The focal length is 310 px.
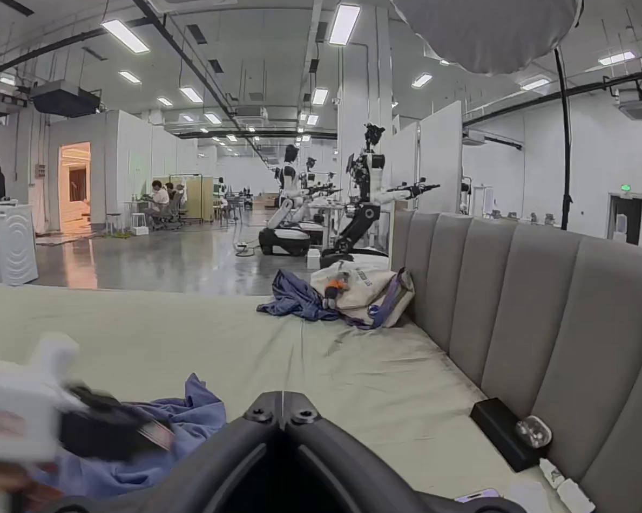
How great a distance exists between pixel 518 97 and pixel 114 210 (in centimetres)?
1036.6

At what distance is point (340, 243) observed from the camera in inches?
110.37

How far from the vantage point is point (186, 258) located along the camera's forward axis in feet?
13.150

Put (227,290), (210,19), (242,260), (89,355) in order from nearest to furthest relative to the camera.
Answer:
1. (89,355)
2. (227,290)
3. (242,260)
4. (210,19)

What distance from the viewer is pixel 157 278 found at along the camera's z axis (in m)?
2.983

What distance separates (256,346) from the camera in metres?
0.743

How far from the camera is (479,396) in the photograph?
0.555 meters

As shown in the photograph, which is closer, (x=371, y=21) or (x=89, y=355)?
(x=89, y=355)

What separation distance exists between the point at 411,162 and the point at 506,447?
352.9 cm

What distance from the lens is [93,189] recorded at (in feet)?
18.774

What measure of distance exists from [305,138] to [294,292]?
22.651ft

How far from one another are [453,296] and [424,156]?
2.854 m

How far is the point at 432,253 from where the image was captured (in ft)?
2.766

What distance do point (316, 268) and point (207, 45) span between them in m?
6.203

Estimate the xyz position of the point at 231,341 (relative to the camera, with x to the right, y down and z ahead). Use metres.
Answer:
(-0.232, 0.222, 0.759)

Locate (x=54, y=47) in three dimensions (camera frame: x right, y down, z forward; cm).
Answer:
(-431.4, -369.5, 302.0)

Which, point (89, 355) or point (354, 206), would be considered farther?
point (354, 206)

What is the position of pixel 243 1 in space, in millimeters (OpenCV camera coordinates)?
(-1398, -5337, 4840)

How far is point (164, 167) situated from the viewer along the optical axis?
6.691 meters

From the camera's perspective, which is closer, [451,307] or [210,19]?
[451,307]

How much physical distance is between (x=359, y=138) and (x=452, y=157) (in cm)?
372.8

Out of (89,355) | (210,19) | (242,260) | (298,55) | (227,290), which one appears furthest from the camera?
(298,55)

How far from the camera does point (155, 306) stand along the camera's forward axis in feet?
3.073
